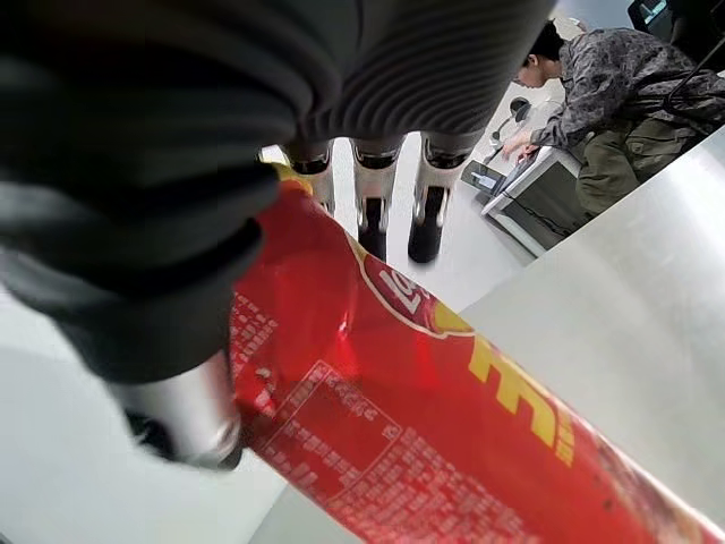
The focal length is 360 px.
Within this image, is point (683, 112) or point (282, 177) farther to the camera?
point (683, 112)

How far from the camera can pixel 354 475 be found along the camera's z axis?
92mm

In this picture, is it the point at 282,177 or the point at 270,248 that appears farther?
the point at 282,177

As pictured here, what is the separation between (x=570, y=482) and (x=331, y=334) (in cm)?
7.0

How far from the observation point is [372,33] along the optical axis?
62mm

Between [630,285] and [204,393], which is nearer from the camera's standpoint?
[204,393]

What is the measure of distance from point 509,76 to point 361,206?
0.254 ft

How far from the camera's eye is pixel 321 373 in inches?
3.53

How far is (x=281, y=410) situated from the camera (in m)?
0.092

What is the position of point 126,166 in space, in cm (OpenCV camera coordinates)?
(-2.6, -1.5, 4.2)

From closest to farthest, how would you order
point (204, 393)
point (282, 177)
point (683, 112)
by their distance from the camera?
point (204, 393), point (282, 177), point (683, 112)

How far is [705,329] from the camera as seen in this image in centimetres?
23.2

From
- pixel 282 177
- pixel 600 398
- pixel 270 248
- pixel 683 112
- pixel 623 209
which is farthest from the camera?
pixel 683 112

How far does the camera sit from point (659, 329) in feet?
0.865

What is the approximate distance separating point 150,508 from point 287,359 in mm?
685

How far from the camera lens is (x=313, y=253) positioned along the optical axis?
9.2cm

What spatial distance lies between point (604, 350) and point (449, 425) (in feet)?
0.906

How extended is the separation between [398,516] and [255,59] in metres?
0.105

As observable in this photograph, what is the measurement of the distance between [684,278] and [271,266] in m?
0.343

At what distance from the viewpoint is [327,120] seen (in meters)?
0.086

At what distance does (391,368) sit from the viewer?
0.294 ft

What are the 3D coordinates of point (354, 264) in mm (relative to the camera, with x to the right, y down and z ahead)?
(2, -7, 95)

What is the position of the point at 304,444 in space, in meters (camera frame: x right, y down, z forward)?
(-0.011, 0.040, 0.093)
